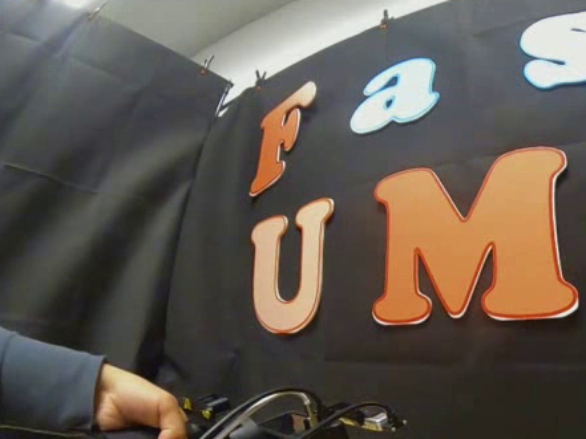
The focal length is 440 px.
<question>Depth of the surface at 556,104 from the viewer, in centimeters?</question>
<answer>60.3 cm</answer>
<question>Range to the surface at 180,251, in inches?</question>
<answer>53.2 in</answer>
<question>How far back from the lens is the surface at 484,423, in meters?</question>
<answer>0.535 m</answer>
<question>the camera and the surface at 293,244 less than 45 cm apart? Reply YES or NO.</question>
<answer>NO</answer>
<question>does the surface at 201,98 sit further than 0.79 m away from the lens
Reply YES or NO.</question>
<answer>YES</answer>
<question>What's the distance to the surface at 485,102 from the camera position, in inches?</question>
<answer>28.2 in</answer>
